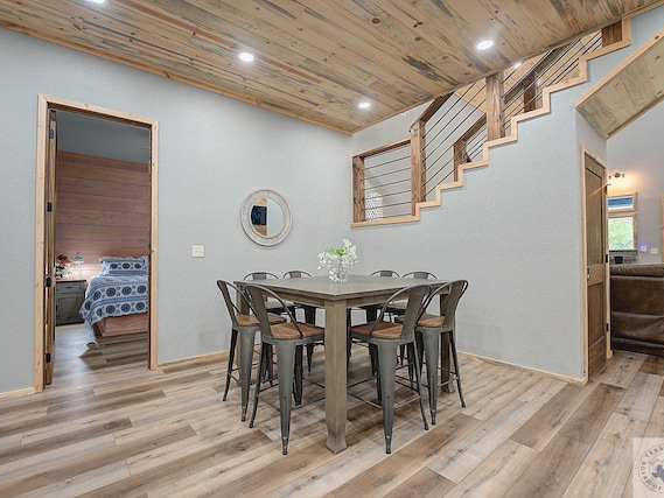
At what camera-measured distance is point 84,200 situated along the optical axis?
6088 mm

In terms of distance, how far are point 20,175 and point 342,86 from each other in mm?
3107

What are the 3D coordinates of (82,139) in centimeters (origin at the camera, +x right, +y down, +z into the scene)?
(-400, -175, 550)

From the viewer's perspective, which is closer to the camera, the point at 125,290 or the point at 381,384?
the point at 381,384

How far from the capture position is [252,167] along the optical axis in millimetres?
4220

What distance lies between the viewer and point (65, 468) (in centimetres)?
182

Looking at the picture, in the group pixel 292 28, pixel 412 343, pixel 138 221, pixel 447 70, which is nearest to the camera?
pixel 412 343

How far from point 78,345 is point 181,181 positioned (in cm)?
258

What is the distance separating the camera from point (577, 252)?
3.05m

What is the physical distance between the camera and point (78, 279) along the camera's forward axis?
19.4 ft

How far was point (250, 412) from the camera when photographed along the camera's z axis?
8.19 ft

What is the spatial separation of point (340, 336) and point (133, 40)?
10.0ft

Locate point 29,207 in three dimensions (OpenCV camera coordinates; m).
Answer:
(-2.49, -0.35, 2.83)

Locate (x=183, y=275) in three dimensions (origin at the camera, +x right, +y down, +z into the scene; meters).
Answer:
(-1.57, 0.28, 3.65)

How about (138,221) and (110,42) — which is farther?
(138,221)

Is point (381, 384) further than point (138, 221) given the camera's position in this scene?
No

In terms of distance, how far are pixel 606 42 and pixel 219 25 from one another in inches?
125

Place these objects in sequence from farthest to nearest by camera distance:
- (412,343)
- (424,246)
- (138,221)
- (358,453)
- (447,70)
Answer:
(138,221)
(424,246)
(447,70)
(412,343)
(358,453)

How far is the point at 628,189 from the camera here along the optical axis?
7961 mm

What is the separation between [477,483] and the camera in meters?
1.71

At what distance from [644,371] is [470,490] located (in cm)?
278

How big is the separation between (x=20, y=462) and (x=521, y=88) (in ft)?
16.9

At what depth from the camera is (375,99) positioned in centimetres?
422
